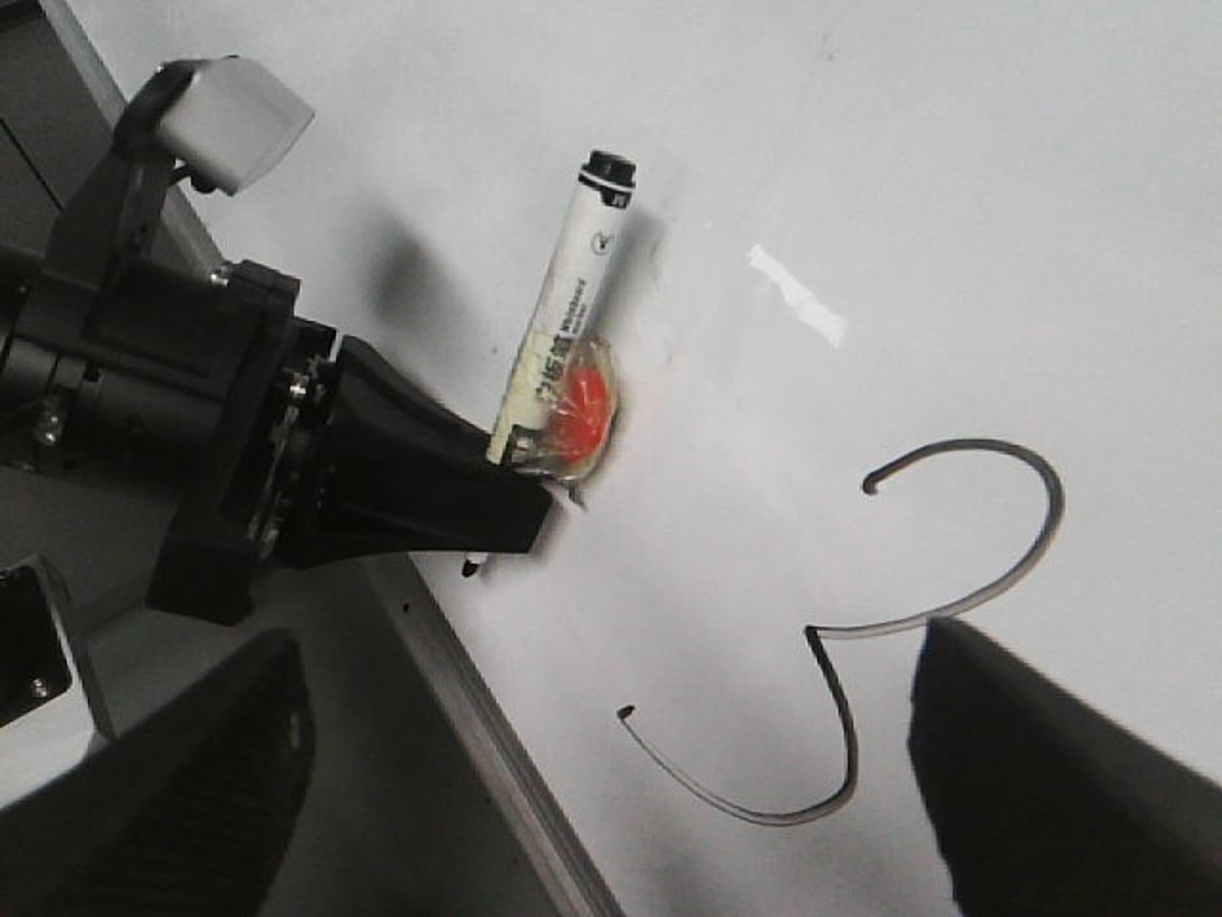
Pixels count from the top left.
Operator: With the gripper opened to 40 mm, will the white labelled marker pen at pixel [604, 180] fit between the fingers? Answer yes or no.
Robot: Yes.
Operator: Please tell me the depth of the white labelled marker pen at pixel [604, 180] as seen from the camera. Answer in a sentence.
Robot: Relative to the camera, the white labelled marker pen at pixel [604, 180] sits at a depth of 251 mm.
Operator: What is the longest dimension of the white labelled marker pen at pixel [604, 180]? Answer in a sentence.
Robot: Physically, the white labelled marker pen at pixel [604, 180] is about 92 mm in length.
